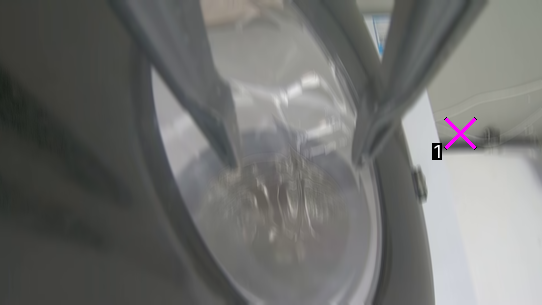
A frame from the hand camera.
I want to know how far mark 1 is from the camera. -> 104.3 cm
